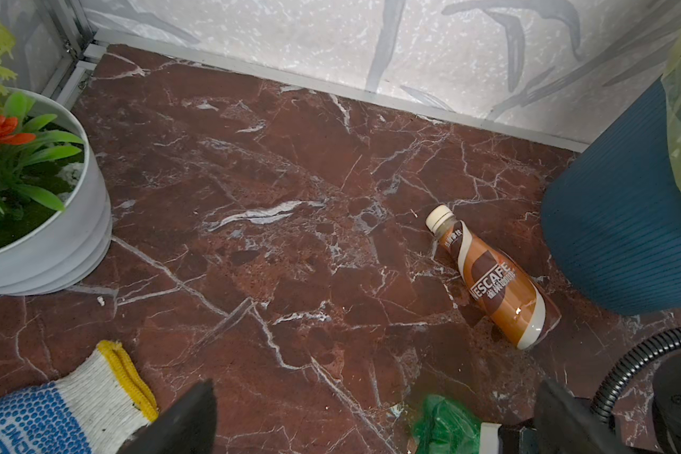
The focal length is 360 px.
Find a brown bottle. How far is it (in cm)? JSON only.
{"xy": [524, 314], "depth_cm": 35.4}
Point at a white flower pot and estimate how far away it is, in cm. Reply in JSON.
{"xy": [39, 265], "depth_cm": 24.4}
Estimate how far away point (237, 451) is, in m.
0.291
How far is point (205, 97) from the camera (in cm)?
44.1
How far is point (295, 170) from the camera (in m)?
0.428
